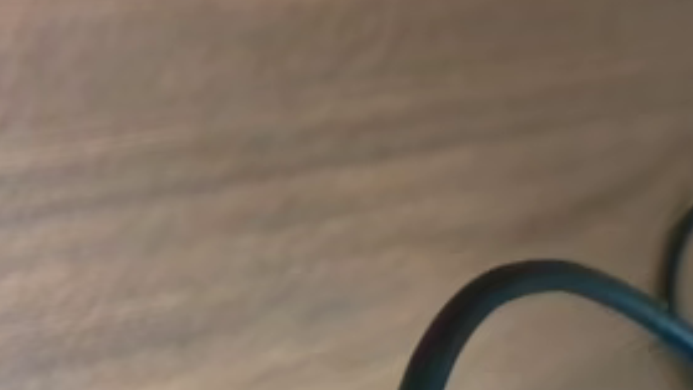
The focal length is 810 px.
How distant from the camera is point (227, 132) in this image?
251 millimetres

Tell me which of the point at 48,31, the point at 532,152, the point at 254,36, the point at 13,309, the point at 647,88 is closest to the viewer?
the point at 13,309

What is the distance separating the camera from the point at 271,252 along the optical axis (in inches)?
9.60

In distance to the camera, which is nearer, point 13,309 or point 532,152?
point 13,309

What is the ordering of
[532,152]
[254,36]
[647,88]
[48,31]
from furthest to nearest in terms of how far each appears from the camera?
[647,88], [532,152], [254,36], [48,31]

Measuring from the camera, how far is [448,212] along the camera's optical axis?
26.7 centimetres

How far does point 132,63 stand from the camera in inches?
9.76

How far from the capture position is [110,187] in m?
0.23

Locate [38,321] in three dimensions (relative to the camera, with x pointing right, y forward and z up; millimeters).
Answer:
(-81, 218, -34)

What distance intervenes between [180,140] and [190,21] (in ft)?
0.13

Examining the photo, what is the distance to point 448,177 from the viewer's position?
0.27 m

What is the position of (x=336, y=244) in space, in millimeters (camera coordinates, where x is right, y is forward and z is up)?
(-3, 251, -16)

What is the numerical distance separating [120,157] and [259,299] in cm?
5.7

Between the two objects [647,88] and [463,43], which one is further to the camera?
[647,88]

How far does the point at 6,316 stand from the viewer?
0.22 m

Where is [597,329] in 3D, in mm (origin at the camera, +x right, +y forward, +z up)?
(87, 272, -47)

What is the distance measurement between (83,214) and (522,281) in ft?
0.41

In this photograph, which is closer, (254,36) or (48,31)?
(48,31)

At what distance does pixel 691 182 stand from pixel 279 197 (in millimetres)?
165

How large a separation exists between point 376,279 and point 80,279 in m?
0.09

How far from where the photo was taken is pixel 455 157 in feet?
0.90

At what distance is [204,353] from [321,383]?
0.115 ft

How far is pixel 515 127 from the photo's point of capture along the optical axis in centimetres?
28.6
